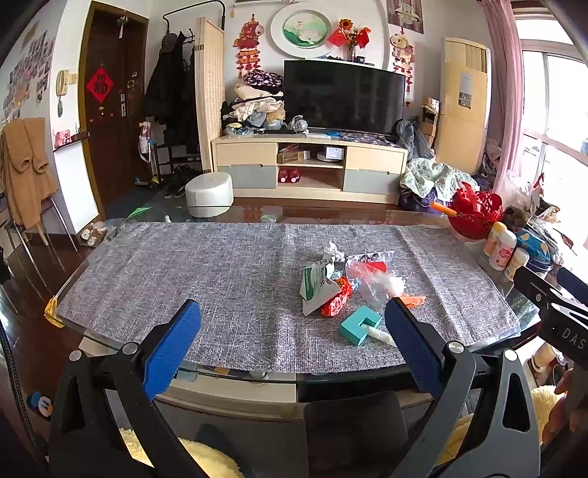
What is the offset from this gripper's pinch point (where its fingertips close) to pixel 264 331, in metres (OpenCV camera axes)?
(-0.046, 0.107, 0.186)

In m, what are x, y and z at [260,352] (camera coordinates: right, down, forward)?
(-0.048, 0.161, 0.286)

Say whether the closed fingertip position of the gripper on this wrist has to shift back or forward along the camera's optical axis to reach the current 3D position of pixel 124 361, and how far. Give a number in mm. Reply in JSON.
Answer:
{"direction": "back", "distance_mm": 78}

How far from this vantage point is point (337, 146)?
1.55 metres

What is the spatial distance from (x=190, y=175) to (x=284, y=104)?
103.1cm

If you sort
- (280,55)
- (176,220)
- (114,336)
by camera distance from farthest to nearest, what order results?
(280,55) → (176,220) → (114,336)

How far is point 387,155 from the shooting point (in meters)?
1.51

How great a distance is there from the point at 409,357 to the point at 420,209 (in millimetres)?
1713

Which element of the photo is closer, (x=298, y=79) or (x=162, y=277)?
(x=162, y=277)

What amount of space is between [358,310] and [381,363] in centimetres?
9.3

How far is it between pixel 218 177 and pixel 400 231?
125.0 cm

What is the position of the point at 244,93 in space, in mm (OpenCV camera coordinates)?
(-413, -1167, 1545)

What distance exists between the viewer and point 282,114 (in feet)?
5.43

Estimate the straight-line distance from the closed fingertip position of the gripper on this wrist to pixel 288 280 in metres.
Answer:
0.29

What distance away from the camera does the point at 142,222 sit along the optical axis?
0.58m

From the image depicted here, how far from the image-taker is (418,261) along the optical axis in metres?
0.46

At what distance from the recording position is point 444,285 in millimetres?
395

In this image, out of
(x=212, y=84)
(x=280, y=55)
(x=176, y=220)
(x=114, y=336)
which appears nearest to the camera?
(x=114, y=336)

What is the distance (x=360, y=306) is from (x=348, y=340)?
0.06m

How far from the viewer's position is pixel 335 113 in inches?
67.49

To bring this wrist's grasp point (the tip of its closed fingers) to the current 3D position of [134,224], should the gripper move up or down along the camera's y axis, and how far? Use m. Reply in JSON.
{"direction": "up", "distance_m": 0.073}

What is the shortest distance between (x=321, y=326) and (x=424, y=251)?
348 millimetres

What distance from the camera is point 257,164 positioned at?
5.240 ft

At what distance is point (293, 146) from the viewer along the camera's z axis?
1634mm

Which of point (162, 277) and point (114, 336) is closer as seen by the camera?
point (114, 336)

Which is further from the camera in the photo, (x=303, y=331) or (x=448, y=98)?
(x=448, y=98)

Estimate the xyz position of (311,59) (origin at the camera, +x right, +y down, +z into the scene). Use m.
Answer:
(0.143, -1.576, 1.553)
